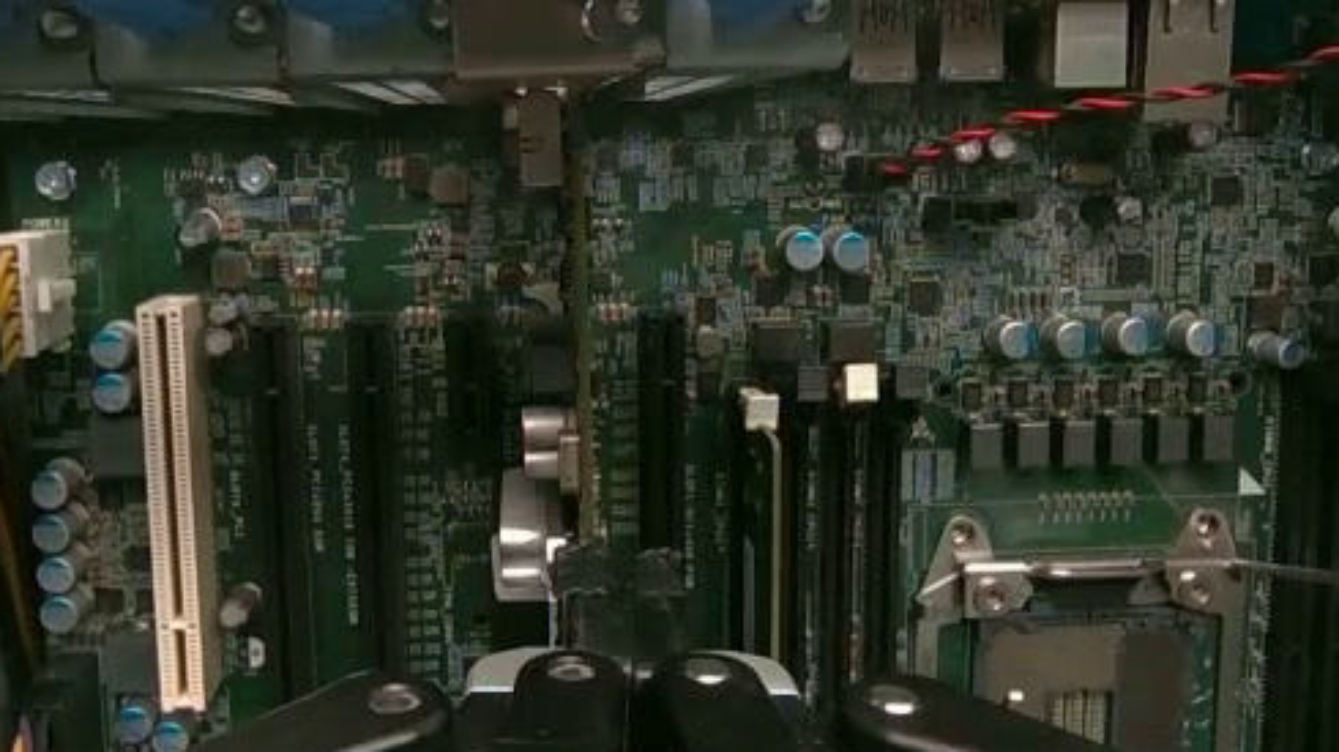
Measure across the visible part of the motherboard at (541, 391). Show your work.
Real size ≈ 27.5 cm
Endpoints: (31, 391), (1282, 391)
Size in the image = 1282 − 31 = 1251 px
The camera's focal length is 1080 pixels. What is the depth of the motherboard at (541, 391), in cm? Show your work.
Distance = focal length × real size ÷ size in the image = 1080 × 27.5 ÷ 1251 = 23.7 cm
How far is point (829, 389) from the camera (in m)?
0.22
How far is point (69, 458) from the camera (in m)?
0.23
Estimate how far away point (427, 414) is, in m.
0.23
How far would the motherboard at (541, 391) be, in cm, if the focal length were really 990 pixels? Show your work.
Distance = focal length × real size ÷ size in the image = 990 × 27.5 ÷ 1251 = 21.8 cm
